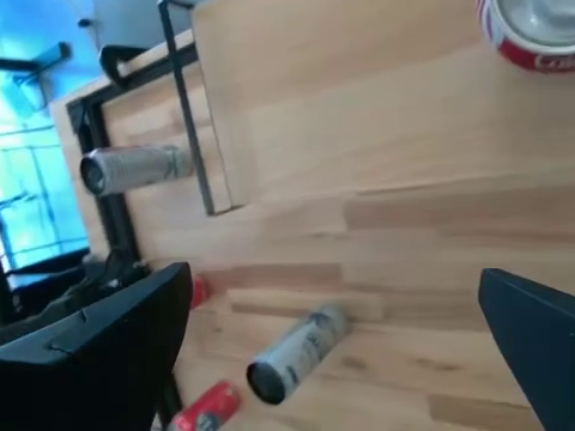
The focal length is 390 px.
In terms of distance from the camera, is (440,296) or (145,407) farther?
(440,296)

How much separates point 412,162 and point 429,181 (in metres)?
0.019

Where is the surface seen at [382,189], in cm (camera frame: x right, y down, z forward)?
(7.7, -2.1, 30.9)

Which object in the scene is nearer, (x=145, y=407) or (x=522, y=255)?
(x=145, y=407)

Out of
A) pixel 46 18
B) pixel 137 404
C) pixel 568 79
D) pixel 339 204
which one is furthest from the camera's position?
pixel 46 18

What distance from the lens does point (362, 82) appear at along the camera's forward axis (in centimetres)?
29.6

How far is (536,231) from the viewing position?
37.8cm

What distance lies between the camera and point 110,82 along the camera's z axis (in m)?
0.692

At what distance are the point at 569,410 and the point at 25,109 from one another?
336.5cm

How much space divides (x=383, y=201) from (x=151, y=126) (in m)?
0.432

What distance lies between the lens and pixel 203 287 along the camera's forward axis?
69.0 centimetres

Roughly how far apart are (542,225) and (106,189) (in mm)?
525

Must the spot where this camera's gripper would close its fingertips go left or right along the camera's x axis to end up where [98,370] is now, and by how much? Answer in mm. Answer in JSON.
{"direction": "left", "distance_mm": 49}

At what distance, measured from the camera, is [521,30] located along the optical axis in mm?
135

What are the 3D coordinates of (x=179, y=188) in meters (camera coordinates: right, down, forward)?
(-0.185, -0.047, 0.677)

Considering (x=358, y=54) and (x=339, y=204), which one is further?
(x=339, y=204)

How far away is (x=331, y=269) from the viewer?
536 millimetres

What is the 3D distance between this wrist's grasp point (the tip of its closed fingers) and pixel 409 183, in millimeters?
207

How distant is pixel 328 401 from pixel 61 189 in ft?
9.268

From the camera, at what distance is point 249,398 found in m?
0.706

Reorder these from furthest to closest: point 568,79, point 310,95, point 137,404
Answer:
1. point 310,95
2. point 568,79
3. point 137,404

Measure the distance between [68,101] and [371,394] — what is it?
767 millimetres

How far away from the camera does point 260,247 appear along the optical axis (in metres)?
0.602

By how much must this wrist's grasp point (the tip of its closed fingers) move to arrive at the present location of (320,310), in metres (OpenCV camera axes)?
(0.029, 0.112, 0.422)

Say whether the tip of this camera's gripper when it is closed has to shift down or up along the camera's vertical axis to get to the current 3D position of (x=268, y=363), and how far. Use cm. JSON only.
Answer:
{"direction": "down", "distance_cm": 14.5}

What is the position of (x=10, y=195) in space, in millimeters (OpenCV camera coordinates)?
(-2166, -156, 3127)

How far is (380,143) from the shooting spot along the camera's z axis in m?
0.300
